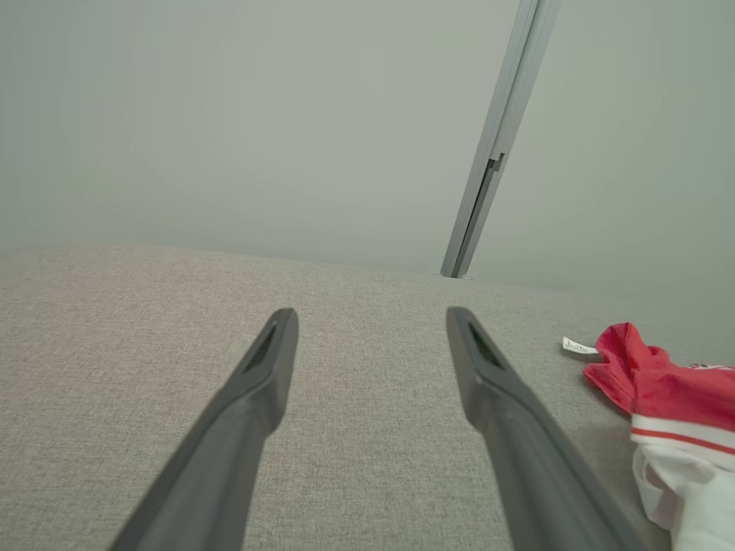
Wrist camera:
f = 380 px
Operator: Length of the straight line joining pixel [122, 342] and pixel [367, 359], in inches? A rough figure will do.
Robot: 7 inches.
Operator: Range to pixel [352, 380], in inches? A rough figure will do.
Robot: 11 inches.
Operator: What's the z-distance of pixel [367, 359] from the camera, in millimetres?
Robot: 299 millimetres.
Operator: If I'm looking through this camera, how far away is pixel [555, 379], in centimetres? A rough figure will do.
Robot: 31 centimetres.
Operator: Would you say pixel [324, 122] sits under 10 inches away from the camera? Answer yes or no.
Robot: No.
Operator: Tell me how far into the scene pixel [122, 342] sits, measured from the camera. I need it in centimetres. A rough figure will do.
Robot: 28 centimetres.
